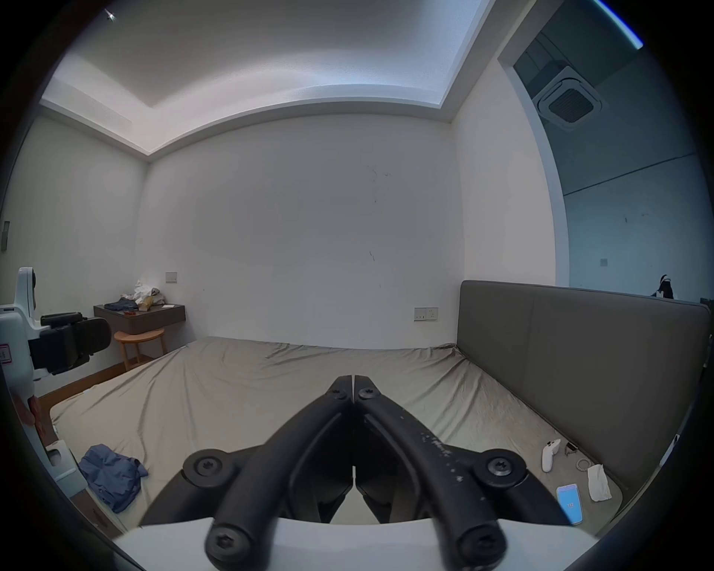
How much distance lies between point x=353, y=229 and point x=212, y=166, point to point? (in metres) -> 1.413m
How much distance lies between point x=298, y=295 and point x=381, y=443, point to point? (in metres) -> 1.434m
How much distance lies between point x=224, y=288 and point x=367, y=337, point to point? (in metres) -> 1.159m
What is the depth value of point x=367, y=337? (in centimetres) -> 144.2cm
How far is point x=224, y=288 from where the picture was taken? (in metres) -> 1.437m
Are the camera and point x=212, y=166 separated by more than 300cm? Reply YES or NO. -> NO
